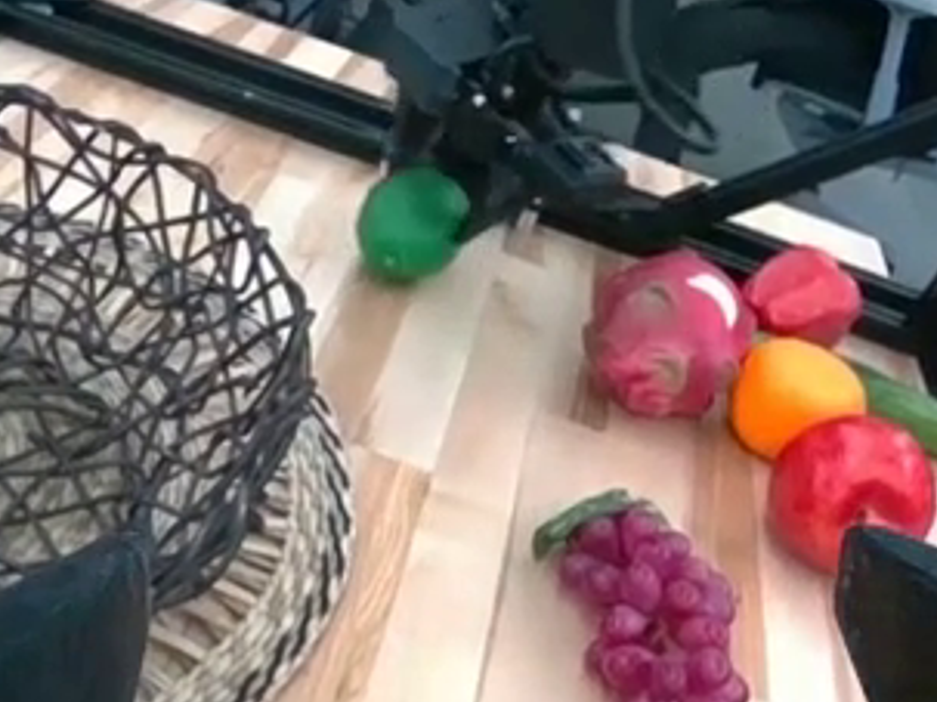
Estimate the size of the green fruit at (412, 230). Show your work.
Actual size ≈ 6.6 cm
Edge pixels: (412, 168), (412, 279)
Size in pixels = 279 - 168 = 111 px
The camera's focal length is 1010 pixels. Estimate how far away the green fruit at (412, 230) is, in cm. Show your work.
Distance = focal length × actual size / size in pixels = 1010 × 6.6 / 111 = 60.1 cm
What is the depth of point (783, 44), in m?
2.365
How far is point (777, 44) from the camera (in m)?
2.374
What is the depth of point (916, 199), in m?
3.110
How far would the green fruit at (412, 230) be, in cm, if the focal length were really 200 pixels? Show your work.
Distance = focal length × actual size / size in pixels = 200 × 6.6 / 111 = 11.9 cm
